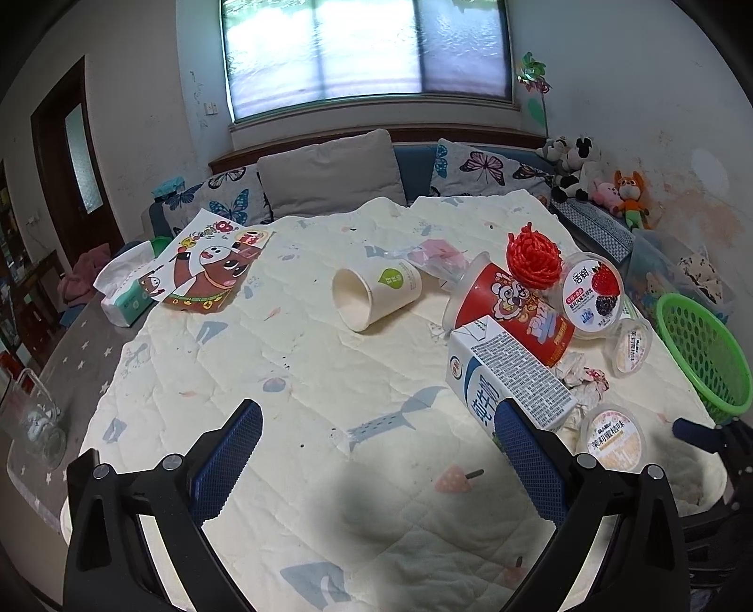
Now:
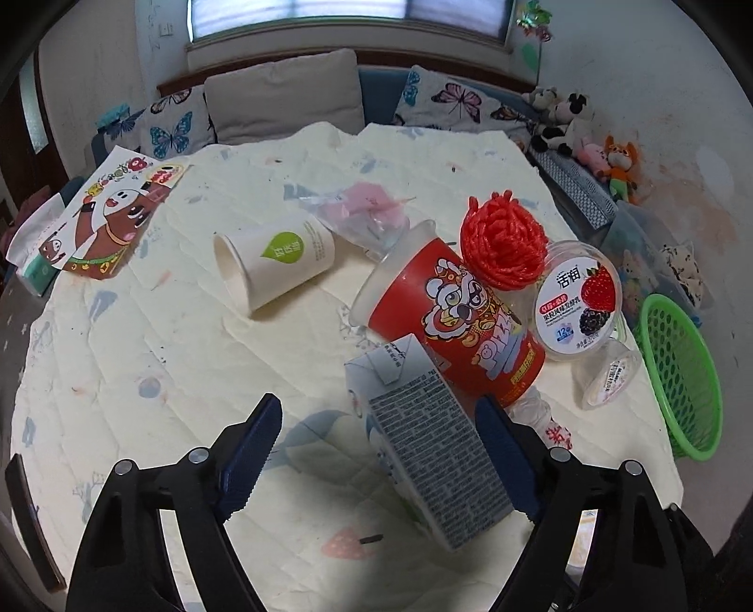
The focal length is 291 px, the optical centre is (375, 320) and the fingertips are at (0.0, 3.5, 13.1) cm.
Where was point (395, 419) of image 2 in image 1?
[488, 356]
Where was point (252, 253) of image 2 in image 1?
[372, 279]
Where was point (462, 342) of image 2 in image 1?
[518, 320]
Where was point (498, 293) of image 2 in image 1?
[535, 291]
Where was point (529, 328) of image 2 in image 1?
[560, 311]
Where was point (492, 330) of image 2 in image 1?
[535, 310]
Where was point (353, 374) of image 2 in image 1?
[457, 337]
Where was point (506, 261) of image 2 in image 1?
[536, 266]
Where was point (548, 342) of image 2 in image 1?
[577, 324]
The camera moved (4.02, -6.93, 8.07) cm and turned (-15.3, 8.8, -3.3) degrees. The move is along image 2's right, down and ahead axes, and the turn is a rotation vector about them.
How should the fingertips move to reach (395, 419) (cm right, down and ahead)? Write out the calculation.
Match in image 1: (488, 356)
Lens distortion: small
With the camera's turn undone = (488, 356) rotated by (15.3, -8.8, 3.3) degrees = (439, 283)
Parallax in y = 283 - 419 = -136 px
Pixels from centre = 283 - 320 = -37 px
Depth = (focal length × move down - pixels from centre × move ahead) / parallax = (291 × (-6.93) - (-37) × 8.07) / (-136) = (-2016.63 - (-298.59)) / (-136) = -1718.04 / (-136) = 12.6 cm
Right of the camera ≈ 0.9 cm
Down from the camera ≈ 4.5 cm
Offset = (right, down, depth) - fingertips = (0.9, 4.5, 12.6) - (0.0, 3.5, 13.1) = (0.9, 1.0, -0.5) cm
Between the fingers? yes
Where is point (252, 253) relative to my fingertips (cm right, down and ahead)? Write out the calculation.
Match in image 1: (372, 279)
Lens distortion: too large to triangulate
Depth by eye ≈ 17.6 cm
Right of the camera ≈ -8.1 cm
Down from the camera ≈ -4.4 cm
Offset = (right, down, depth) - fingertips = (-8.1, -4.4, 17.6) - (0.0, 3.5, 13.1) = (-8.1, -7.9, 4.5) cm
Between the fingers? no
